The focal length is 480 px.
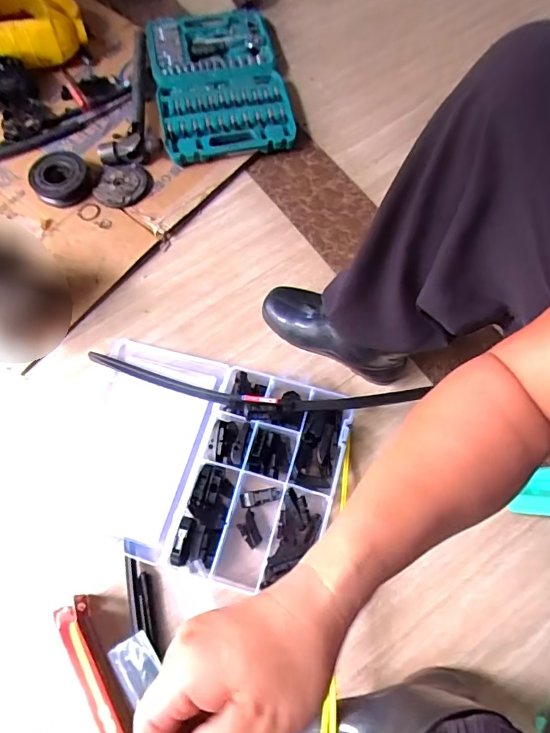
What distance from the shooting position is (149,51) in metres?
0.942

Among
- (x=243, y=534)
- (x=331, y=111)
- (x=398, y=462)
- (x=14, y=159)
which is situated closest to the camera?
(x=398, y=462)

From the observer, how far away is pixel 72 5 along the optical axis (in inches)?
36.21

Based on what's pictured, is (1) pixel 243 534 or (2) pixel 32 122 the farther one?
(2) pixel 32 122

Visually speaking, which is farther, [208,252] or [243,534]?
[208,252]

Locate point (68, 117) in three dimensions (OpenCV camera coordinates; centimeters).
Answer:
(-40.2, -48.3, 92.9)

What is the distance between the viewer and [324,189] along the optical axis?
907 mm

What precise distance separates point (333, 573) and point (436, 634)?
499 mm

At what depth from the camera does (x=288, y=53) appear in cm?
102.8

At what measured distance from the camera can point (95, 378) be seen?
766 millimetres

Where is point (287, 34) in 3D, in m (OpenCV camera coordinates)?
(0.028, -0.757, 1.091)

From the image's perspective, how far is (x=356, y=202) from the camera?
2.944ft

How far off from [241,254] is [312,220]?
150 millimetres

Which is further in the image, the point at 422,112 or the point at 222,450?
the point at 422,112

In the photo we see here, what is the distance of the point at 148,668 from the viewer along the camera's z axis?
1.926 feet

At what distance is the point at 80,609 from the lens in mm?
625

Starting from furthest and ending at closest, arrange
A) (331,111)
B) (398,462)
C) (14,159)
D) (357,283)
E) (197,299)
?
(331,111) → (14,159) → (197,299) → (357,283) → (398,462)

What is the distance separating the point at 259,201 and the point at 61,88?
1.531 feet

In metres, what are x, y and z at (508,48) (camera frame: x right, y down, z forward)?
(0.166, -0.227, 0.341)

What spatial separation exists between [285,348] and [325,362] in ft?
0.234

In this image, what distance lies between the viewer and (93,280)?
2.696 feet

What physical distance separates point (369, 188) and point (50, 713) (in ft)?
3.234

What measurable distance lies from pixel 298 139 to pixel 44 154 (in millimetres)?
478
